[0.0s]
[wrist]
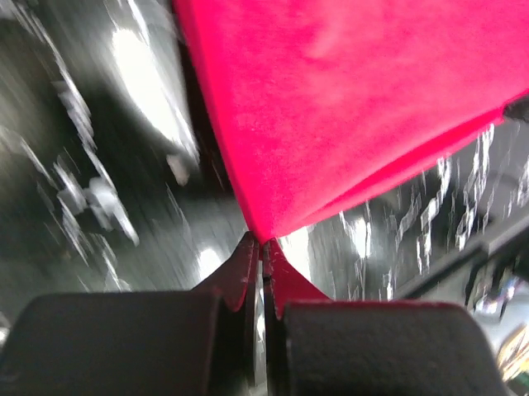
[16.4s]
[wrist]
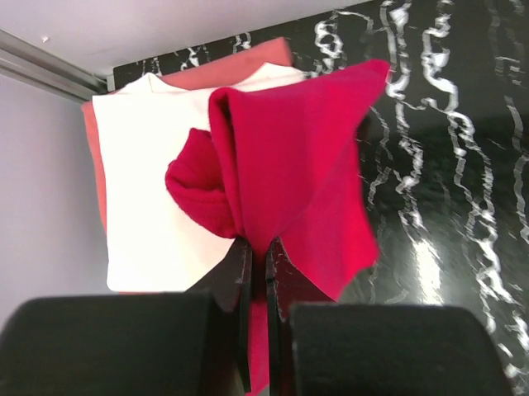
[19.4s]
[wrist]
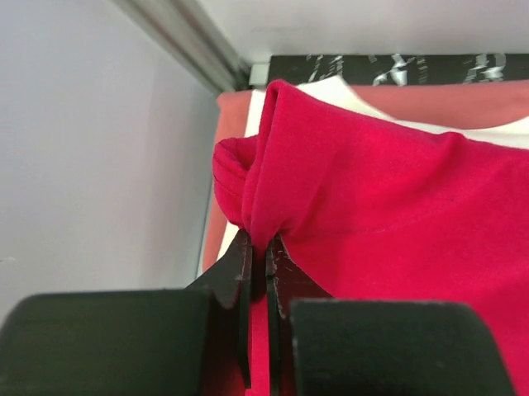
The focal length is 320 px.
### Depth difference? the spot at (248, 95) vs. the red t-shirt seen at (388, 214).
3.6 in more distance.

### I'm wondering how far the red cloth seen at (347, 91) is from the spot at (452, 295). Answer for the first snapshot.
About 13.0 in.

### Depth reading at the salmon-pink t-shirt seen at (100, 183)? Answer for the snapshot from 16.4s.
About 15.0 in from the camera.

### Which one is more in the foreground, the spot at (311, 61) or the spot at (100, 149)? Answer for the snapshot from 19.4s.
The spot at (100, 149), it seems.

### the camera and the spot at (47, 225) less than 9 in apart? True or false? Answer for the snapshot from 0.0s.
true

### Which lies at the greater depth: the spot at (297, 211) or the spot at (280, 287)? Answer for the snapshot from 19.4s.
Farther: the spot at (297, 211)

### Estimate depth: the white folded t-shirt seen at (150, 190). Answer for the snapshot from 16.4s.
Around 13.9 in.

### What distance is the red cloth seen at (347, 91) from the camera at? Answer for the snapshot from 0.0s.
Looks like 6.4 in.

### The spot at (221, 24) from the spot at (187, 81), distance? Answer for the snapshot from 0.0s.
Around 1.0 in.

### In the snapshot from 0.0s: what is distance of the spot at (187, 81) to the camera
I'd estimate 5.0 in.

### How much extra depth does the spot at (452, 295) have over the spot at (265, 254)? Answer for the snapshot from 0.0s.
Roughly 10.5 in farther from the camera.

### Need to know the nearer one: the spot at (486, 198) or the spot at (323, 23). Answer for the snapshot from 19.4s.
It's the spot at (486, 198).

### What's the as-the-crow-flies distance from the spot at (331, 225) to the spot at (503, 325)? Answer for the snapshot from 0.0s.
It comes to 22.4 in.

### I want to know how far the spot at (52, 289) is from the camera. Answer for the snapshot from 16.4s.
It's roughly 13.5 in from the lens.

